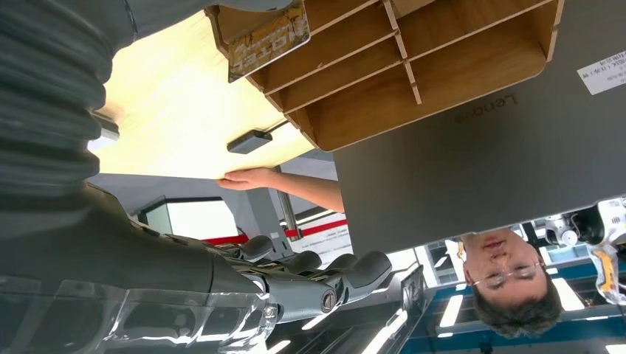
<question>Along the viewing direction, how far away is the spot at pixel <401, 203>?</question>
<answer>Approximately 35.4 cm.</answer>
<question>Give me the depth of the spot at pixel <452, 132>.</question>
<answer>Approximately 34.1 cm.</answer>
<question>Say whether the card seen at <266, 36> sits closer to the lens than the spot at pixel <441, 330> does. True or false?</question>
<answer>True.</answer>
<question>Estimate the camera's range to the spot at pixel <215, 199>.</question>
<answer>Approximately 415.0 cm.</answer>
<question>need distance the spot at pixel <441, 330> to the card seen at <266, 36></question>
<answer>Approximately 493.2 cm.</answer>
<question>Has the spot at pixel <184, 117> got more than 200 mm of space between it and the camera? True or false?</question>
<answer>True.</answer>
